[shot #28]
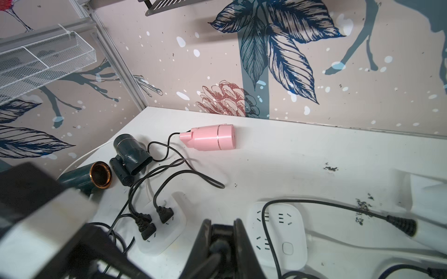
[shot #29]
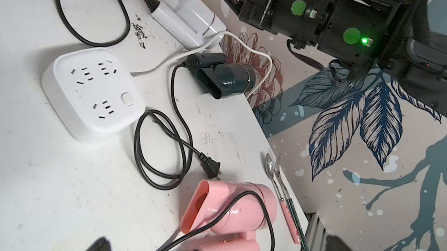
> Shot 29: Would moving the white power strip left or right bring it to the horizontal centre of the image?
Right.
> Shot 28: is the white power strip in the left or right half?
Left.
